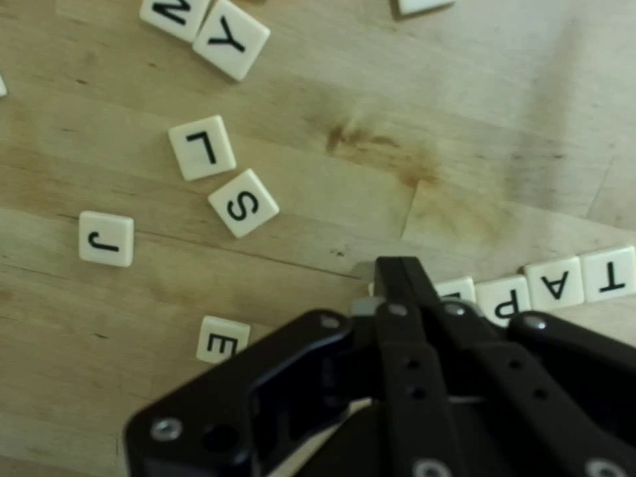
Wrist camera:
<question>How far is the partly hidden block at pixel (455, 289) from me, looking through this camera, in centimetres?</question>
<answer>18</answer>
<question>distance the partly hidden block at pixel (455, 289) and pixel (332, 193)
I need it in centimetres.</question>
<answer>6</answer>
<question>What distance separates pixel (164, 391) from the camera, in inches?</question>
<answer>8</answer>
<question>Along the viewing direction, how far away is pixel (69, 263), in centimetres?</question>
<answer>18</answer>
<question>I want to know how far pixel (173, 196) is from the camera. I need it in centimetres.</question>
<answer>17</answer>
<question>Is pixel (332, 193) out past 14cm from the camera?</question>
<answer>Yes</answer>
